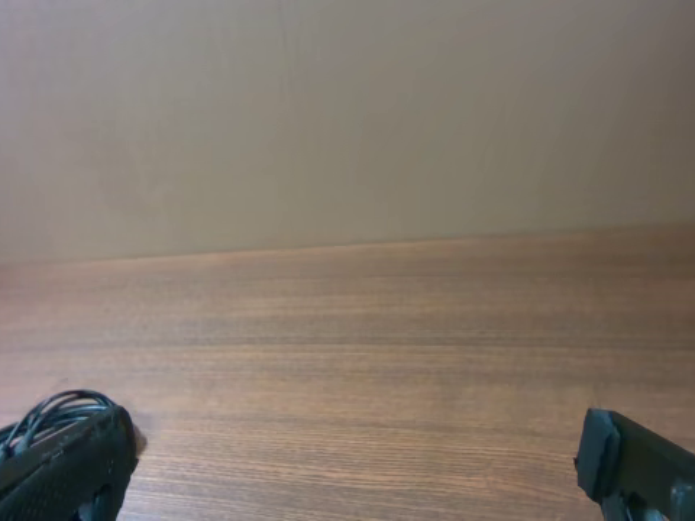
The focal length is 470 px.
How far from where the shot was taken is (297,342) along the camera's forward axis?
46.0 cm

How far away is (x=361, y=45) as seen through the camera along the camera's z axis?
21.11 inches

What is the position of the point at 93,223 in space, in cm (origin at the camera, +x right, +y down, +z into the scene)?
(-39.4, -5.8, 74.0)

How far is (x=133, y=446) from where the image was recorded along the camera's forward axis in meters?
0.098

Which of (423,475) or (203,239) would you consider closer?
(423,475)

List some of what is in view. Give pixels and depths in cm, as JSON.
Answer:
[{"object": "plain beige wall", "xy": [369, 117], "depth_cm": 57.2}]

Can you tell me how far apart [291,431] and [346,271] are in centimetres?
26.1

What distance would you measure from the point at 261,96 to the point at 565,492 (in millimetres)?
524

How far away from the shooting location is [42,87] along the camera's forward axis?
0.649 m

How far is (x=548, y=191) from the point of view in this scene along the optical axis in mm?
567

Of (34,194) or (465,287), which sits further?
(34,194)

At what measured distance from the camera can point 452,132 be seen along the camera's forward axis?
0.559 metres

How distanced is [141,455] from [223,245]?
388 millimetres

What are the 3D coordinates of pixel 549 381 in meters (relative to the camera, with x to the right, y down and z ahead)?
(0.156, 0.093, 0.355)

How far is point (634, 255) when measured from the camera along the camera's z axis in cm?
50.0

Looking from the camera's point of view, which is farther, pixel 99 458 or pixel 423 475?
pixel 423 475

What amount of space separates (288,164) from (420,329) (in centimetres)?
30.1

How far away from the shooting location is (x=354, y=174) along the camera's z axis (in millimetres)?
611
